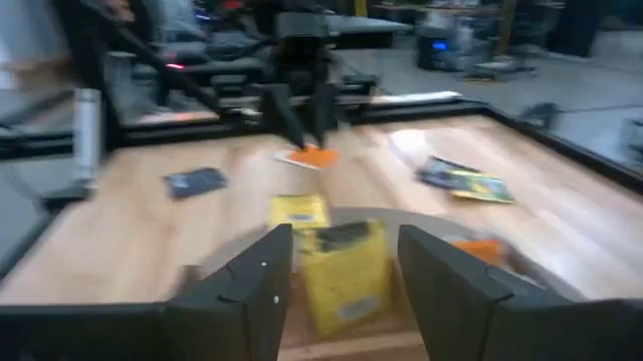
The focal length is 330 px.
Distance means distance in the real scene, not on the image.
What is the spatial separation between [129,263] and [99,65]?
361mm

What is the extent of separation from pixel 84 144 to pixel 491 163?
626mm

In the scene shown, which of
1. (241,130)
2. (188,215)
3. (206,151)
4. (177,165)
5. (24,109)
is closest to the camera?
(188,215)

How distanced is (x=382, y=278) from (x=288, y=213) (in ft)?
0.532

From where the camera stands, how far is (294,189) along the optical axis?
0.446 metres

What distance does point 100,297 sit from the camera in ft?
0.958

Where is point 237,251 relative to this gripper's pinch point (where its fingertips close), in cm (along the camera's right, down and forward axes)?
(-9.6, 5.4, 23.1)

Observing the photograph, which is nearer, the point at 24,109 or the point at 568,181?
the point at 568,181

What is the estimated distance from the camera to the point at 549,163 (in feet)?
1.595

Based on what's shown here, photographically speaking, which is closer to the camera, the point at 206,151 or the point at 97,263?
the point at 97,263

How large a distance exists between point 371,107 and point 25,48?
5483 millimetres

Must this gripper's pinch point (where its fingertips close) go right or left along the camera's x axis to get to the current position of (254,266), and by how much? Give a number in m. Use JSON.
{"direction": "left", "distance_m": 0.025}

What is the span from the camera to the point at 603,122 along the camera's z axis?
2.898 m

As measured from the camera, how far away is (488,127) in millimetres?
620

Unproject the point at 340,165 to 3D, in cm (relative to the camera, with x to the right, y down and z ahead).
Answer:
(3.2, -2.5, 49.9)

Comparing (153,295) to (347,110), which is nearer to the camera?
(153,295)

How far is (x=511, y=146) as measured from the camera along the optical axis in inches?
21.33

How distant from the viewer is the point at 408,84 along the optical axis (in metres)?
4.010

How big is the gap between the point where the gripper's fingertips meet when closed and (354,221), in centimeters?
27.2

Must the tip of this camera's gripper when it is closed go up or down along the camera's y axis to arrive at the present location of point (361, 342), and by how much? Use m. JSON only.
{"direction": "down", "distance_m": 0.078}

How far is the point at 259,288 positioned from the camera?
0.064m

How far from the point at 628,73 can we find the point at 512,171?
5.385 m

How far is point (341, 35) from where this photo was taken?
0.947 metres

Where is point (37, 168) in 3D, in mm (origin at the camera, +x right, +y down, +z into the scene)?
(-457, -21, 523)

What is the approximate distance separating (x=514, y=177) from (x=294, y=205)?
1.021 feet

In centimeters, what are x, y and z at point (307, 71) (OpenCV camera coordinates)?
(-1.2, -12.5, 36.8)

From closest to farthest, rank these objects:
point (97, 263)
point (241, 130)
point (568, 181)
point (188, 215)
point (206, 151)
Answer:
1. point (97, 263)
2. point (188, 215)
3. point (568, 181)
4. point (206, 151)
5. point (241, 130)
